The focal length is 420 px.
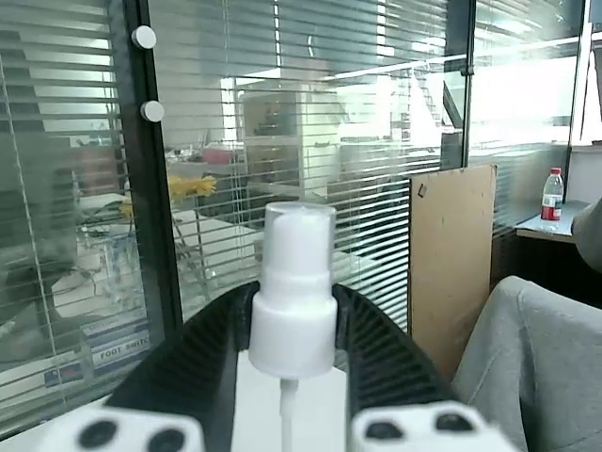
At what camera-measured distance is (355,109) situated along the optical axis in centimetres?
90.6

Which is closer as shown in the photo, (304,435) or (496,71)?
(304,435)

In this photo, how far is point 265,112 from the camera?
75.7 centimetres

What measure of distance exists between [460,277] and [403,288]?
0.22m

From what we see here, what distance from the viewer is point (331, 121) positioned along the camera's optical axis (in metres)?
0.87

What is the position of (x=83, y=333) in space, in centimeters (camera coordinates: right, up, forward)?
(-33.1, -15.7, 62.2)

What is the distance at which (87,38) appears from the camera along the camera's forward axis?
1.739 feet

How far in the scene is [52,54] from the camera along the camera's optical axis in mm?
508

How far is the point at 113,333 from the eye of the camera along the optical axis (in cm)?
64.4

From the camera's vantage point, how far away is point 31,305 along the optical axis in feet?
1.87

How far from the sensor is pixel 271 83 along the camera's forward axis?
0.75m

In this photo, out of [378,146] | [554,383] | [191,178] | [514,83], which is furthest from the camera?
[514,83]

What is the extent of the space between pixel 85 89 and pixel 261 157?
302mm

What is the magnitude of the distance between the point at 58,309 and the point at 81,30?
0.37m

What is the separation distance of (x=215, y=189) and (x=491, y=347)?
0.48 metres

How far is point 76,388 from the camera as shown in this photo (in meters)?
0.63

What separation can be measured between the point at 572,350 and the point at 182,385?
455 mm

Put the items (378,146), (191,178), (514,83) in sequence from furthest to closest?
(514,83), (378,146), (191,178)

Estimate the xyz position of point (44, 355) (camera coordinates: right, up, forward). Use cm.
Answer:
(-37.0, -18.0, 59.3)

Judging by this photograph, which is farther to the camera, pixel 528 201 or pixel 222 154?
pixel 528 201

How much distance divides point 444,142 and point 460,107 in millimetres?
117

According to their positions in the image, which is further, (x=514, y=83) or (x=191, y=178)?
(x=514, y=83)

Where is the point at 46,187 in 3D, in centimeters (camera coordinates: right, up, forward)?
(-33.7, 4.9, 54.6)
